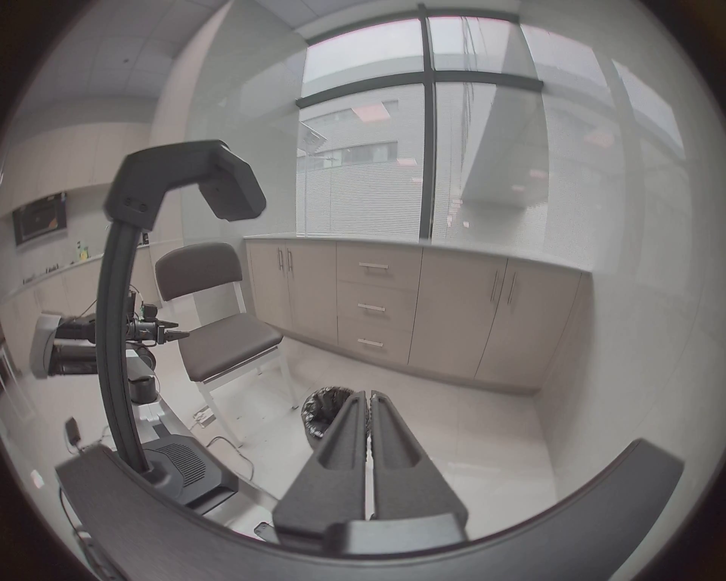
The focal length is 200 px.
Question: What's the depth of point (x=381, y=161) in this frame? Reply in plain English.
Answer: 125.7 centimetres, roughly.

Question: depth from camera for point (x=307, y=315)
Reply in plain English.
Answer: Looks like 125.4 centimetres.

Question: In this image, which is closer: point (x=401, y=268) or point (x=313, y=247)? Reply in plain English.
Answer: Point (x=401, y=268) is nearer the lens.

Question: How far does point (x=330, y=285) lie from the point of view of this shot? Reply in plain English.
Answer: It's roughly 110.8 centimetres from the lens.

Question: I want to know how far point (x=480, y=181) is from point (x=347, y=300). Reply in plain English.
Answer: It comes to 108.9 centimetres.

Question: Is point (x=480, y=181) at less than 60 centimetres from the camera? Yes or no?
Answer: No

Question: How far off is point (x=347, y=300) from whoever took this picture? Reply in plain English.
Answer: 109.3 centimetres.

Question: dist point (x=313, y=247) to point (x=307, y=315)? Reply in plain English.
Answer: Just about 45.1 centimetres.

